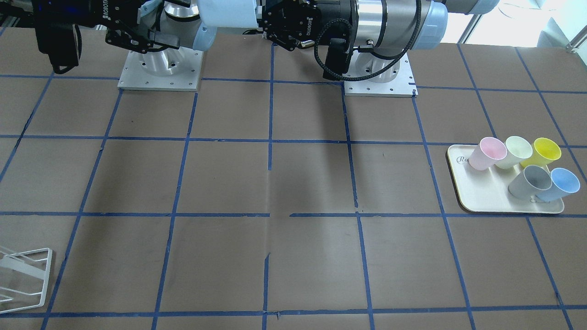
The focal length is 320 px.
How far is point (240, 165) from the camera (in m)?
0.922
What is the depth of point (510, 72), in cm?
116.1
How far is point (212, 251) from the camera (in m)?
0.799
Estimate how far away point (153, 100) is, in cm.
103.3
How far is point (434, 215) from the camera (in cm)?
87.0
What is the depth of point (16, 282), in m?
0.739
